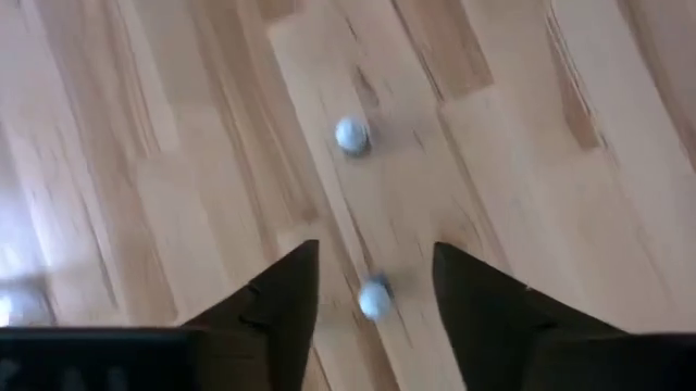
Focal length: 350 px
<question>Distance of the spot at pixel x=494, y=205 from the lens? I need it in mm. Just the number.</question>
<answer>230</answer>
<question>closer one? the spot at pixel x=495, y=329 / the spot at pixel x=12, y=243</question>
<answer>spot at pixel x=495, y=329</answer>
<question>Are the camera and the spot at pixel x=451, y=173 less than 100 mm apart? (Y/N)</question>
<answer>N</answer>
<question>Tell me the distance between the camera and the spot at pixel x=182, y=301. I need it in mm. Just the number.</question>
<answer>253</answer>
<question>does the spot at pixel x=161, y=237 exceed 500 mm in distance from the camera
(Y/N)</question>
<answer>N</answer>
